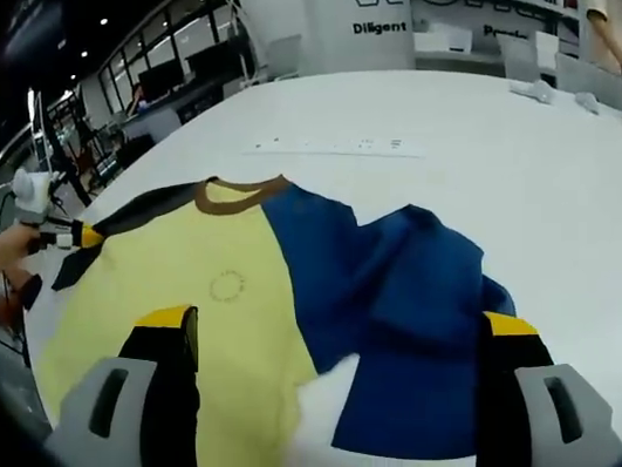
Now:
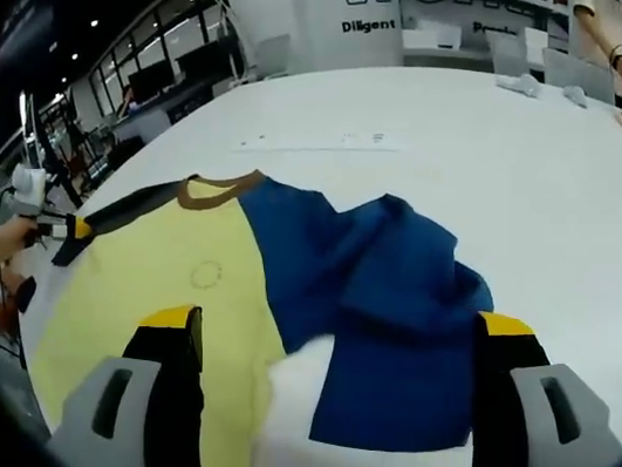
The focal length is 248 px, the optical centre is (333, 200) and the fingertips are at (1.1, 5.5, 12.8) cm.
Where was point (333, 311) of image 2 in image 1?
[361, 326]
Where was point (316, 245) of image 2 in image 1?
[345, 257]
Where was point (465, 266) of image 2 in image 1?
[492, 281]
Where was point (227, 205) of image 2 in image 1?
[250, 212]
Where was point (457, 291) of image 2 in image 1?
[483, 304]
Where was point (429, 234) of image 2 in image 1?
[456, 246]
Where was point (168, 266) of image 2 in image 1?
[186, 274]
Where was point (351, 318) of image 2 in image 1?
[380, 331]
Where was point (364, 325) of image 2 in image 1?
[393, 342]
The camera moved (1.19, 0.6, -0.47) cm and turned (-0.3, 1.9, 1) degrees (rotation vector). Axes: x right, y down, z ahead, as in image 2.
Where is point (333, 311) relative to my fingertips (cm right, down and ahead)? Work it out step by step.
Same point in image 1: (361, 326)
Lens distortion: too large to triangulate
Estimated depth ~ 14.9 cm
Right of the camera ~ 0.0 cm
Down from the camera ~ 7.2 cm
From the fingertips = (right, down, depth) - fingertips = (0.0, 7.2, 14.9) - (1.1, 5.5, 12.8) = (-1.1, 1.7, 2.1) cm
Would closing now pinch that exact spot? no
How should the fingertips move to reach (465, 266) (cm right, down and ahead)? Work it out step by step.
Same point in image 1: (492, 281)
Lens distortion: too large to triangulate
Estimated depth ~ 15.4 cm
Right of the camera ~ 9.4 cm
Down from the camera ~ 4.7 cm
From the fingertips = (right, down, depth) - fingertips = (9.4, 4.7, 15.4) - (1.1, 5.5, 12.8) = (8.3, -0.8, 2.6) cm
Would closing now pinch that exact spot? no
